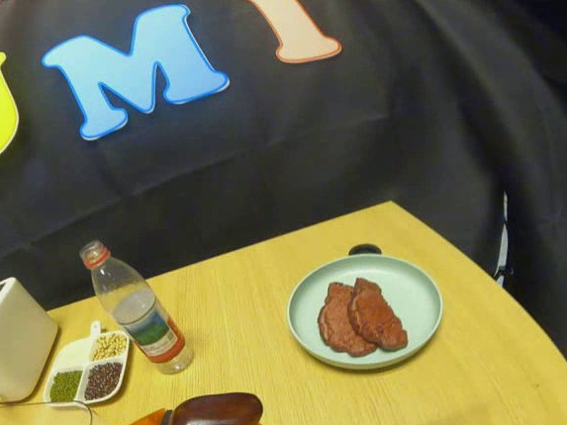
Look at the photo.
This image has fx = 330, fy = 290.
Question: camera to the surface at 174,195 distance pls
Answer: 64.9 cm

Question: is the surface at 407,119 behind the surface at 134,335 depth-wise
Yes or no?
Answer: Yes

Question: Which object, the surface at 105,171 or the surface at 114,334, has more distance to the camera?
Answer: The surface at 105,171

Question: Is the surface at 76,198 less than 40 cm from the camera? Yes or no?
Answer: No

Question: In this image, is the surface at 191,201 over 30 cm away from the camera? Yes or no?
Answer: Yes

